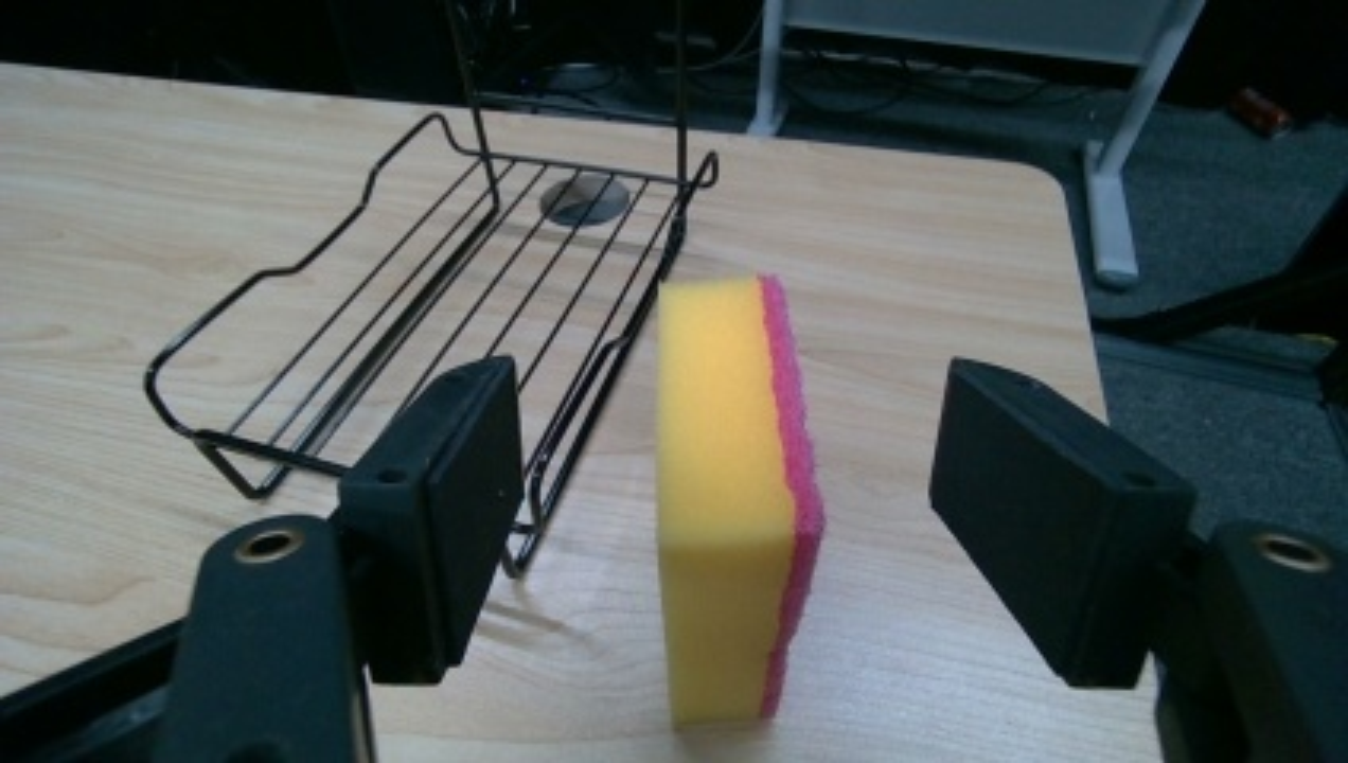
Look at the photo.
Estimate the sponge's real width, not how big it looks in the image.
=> 2.8 centimetres
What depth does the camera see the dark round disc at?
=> 37.9 centimetres
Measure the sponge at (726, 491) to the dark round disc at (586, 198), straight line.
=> 28.8 centimetres
